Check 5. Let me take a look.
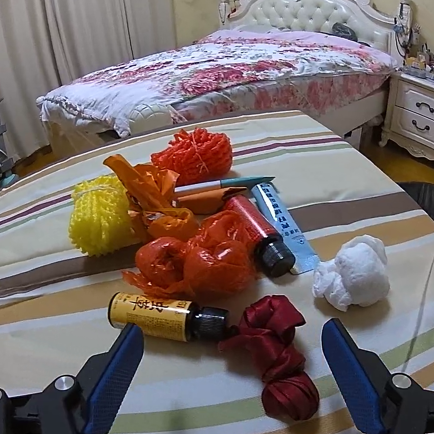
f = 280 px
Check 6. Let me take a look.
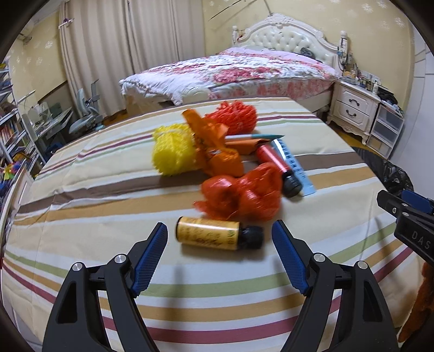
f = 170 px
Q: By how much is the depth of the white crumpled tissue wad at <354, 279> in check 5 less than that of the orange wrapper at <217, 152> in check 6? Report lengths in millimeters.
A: 28mm
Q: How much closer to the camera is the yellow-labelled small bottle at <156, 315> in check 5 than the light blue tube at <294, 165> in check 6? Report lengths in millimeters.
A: 40mm
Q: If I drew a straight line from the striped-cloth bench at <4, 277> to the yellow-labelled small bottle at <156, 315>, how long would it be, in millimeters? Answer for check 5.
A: 198mm
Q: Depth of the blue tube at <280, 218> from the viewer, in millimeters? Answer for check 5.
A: 208mm
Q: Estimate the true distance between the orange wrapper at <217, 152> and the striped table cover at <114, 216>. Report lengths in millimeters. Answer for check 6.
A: 141mm
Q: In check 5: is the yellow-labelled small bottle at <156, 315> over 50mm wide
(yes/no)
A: No
